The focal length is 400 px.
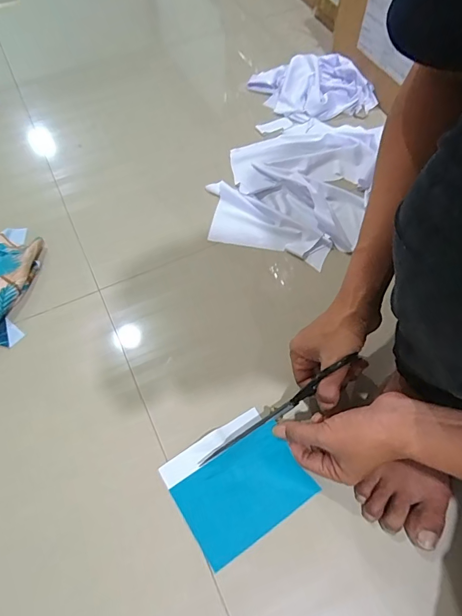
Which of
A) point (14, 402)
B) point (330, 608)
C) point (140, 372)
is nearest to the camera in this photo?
point (330, 608)

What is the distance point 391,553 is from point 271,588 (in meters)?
0.13

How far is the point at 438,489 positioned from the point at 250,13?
1118 mm

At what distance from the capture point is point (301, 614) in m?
0.40

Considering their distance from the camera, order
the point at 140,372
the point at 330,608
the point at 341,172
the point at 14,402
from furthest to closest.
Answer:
the point at 341,172 > the point at 140,372 > the point at 14,402 > the point at 330,608

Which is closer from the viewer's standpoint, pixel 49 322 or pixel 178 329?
pixel 49 322

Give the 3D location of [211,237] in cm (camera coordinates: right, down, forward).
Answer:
(-3.1, -11.4, 64.5)

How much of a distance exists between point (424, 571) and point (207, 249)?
493 mm

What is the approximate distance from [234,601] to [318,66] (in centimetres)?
89.4

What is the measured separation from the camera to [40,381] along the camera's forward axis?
1.800ft

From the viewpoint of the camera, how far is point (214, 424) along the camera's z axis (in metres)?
0.50

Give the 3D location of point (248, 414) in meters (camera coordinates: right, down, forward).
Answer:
(0.022, 0.133, 0.493)

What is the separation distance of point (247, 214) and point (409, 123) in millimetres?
305

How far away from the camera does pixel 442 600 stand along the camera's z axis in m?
0.39

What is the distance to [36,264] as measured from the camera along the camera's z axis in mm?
610

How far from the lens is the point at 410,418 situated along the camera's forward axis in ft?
1.17

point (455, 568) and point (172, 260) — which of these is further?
point (172, 260)

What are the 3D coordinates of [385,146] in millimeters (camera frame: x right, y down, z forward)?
(160, -168, 418)

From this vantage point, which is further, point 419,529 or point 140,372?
point 140,372

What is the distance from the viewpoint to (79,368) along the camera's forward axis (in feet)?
1.88

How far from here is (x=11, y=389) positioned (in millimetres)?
531

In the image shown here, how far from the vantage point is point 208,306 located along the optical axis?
2.129 ft

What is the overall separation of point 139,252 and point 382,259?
41.8 centimetres
